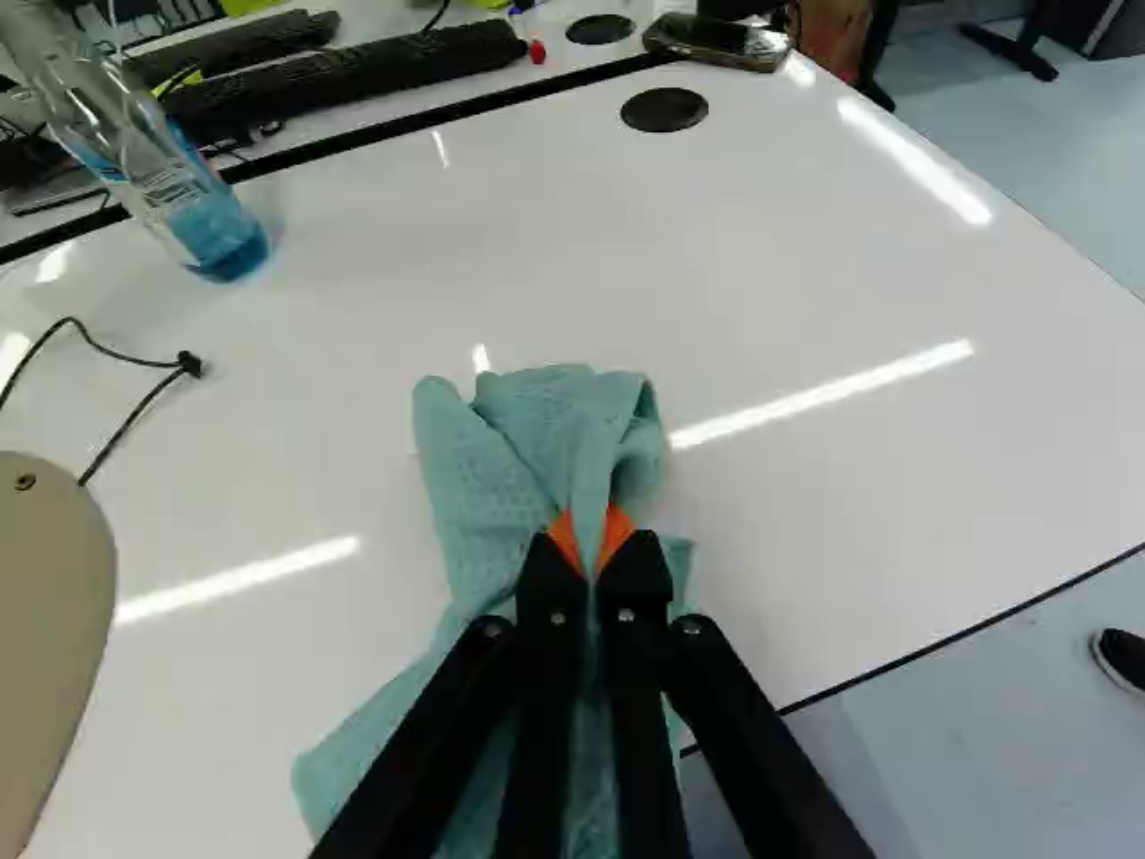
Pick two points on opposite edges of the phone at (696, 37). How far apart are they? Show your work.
True size ≈ 16.3 cm
Edges: (648, 29), (785, 54)
Apparent size = sqrt((785 - 648)^2 + (54 - 29)^2) = 139 px
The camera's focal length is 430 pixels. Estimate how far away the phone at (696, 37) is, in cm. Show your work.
Distance from the camera = focal length * true size / apparent size = 430 * 16.3 / 139 = 50.4 cm
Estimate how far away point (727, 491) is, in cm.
23.8
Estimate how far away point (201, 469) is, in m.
0.272
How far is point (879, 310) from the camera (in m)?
0.292
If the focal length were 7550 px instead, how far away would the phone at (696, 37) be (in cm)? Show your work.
Distance from the camera = focal length * true size / apparent size = 7550 * 16.3 / 139 = 885.4 cm
